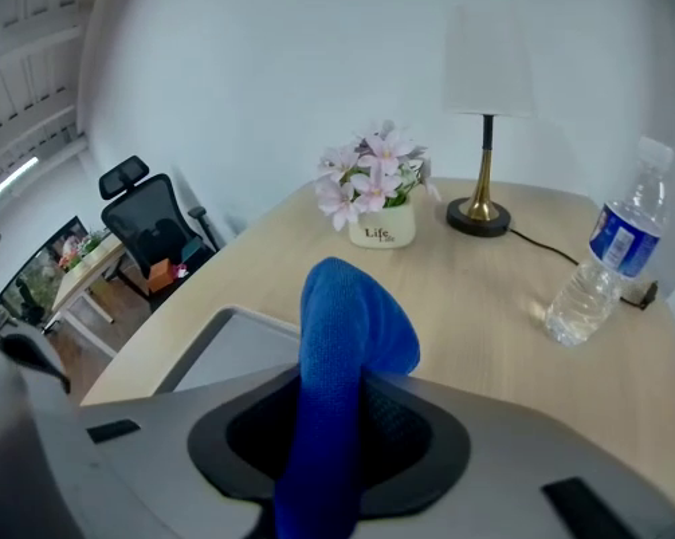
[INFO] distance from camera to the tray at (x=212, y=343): 254 millimetres
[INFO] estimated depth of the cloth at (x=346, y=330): 99 millimetres
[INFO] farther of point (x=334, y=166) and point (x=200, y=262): point (x=200, y=262)
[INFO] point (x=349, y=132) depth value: 602 millimetres
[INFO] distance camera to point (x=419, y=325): 237 millimetres
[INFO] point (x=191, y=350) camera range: 234 millimetres
